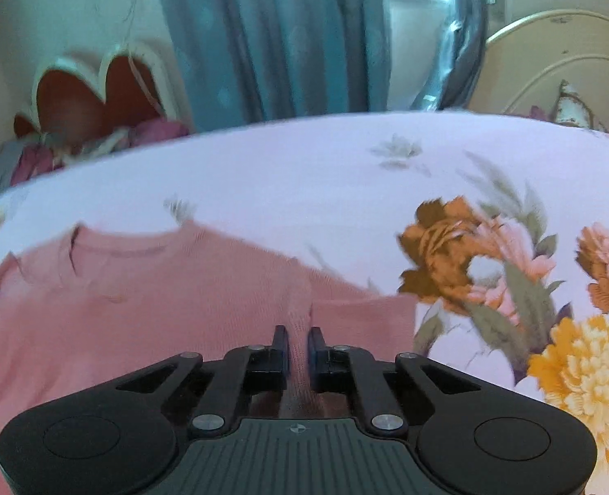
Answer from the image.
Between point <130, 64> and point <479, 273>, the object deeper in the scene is point <130, 64>.
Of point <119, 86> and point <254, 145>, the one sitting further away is point <119, 86>.
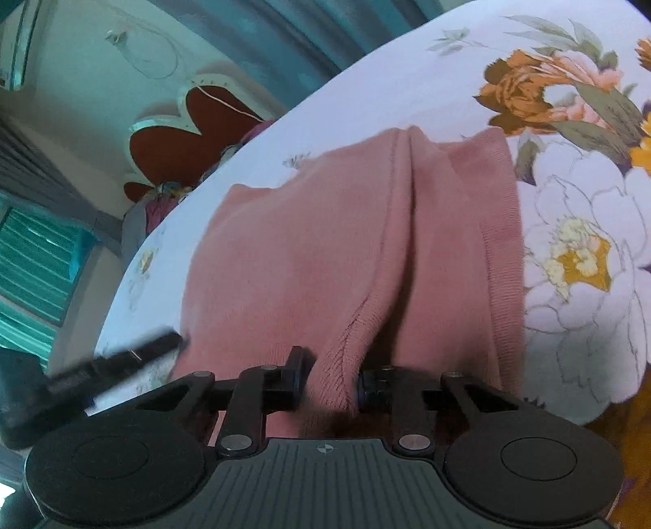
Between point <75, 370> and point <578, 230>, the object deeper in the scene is point <75, 370>.
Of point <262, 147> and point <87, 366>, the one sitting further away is point <262, 147>.
